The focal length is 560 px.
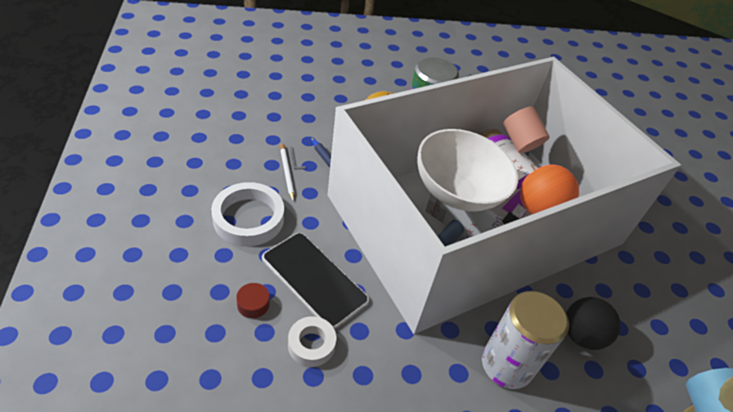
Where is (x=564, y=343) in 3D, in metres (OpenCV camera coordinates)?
(0.259, 0.180, 0.735)

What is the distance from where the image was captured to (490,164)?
769mm

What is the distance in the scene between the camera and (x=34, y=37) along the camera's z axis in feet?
6.882

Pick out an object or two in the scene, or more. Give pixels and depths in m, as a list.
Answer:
- ball (593,323): 0.690 m
- can (524,339): 0.601 m

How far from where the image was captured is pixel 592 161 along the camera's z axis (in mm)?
862

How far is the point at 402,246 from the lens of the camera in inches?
26.59

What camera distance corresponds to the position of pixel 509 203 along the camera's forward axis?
2.553 ft

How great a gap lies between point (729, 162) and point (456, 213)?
0.587m

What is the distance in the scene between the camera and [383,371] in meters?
0.679

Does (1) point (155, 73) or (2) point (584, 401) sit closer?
(2) point (584, 401)

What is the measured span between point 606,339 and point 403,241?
0.280 m

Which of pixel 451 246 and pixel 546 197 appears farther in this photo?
pixel 546 197

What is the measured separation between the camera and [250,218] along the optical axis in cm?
81.3

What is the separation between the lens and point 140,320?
2.253 ft

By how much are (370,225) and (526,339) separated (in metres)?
0.248

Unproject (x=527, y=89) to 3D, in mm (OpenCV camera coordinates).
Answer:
(257, -186, 899)

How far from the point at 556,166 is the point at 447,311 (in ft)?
0.759
